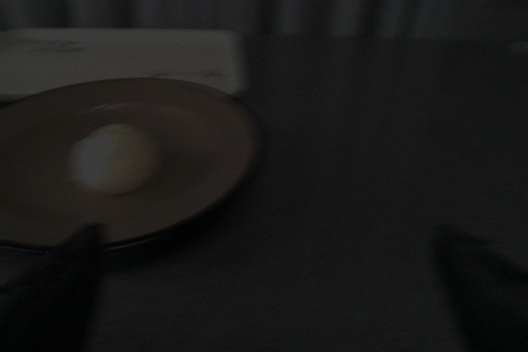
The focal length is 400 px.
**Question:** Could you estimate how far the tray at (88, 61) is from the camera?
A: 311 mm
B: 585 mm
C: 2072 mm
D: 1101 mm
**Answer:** B

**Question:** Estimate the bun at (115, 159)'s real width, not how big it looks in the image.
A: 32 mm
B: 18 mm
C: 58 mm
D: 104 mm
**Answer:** C

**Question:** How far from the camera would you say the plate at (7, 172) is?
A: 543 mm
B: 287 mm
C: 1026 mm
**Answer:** B

